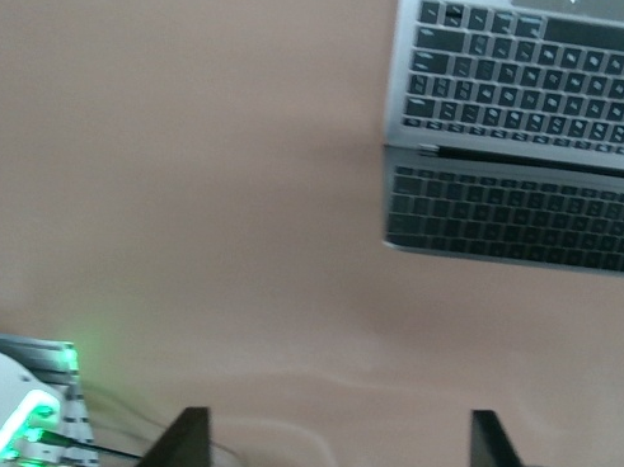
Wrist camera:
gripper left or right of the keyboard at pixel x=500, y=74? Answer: left
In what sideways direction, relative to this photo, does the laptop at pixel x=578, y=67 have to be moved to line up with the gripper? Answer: left
